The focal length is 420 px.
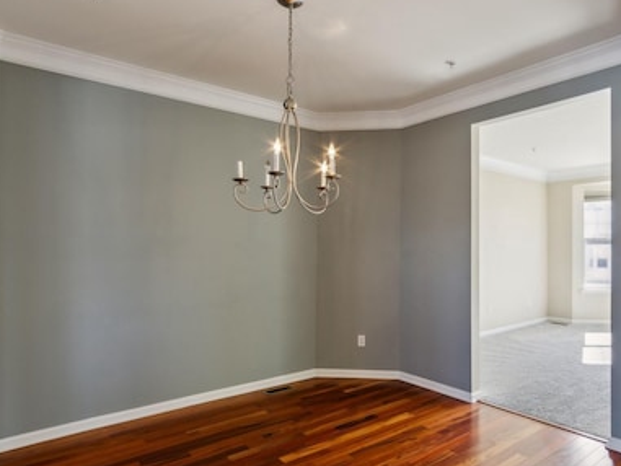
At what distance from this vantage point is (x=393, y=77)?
3374 mm

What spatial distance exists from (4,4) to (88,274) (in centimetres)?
173

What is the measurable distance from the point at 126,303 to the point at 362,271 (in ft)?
6.95

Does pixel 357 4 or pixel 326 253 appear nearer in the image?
pixel 357 4

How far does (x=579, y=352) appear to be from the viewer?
15.7ft

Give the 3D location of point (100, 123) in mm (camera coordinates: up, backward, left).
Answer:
(811, -3387, 1524)

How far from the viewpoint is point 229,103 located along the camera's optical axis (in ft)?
12.8

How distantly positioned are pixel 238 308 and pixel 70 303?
126 cm

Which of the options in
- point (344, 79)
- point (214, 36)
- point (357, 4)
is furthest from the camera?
point (344, 79)

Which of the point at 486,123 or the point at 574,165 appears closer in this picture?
the point at 486,123

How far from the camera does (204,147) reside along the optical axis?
378 cm

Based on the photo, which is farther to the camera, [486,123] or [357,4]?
[486,123]

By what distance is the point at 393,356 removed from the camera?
4117 mm

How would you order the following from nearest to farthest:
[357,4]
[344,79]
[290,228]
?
1. [357,4]
2. [344,79]
3. [290,228]

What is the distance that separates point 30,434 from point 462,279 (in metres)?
3.41

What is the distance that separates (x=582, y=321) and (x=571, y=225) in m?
1.69

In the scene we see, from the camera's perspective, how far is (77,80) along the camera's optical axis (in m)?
3.32

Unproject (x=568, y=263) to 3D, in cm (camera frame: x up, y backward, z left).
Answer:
(-54, -684, -459)

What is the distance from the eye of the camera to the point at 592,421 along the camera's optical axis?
9.41 feet

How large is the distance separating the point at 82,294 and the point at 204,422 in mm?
1306

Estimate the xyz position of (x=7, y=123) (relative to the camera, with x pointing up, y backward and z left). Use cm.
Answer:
(72, -311, 197)

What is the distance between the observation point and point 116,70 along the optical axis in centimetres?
344

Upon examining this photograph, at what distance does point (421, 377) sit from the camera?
3.88 metres
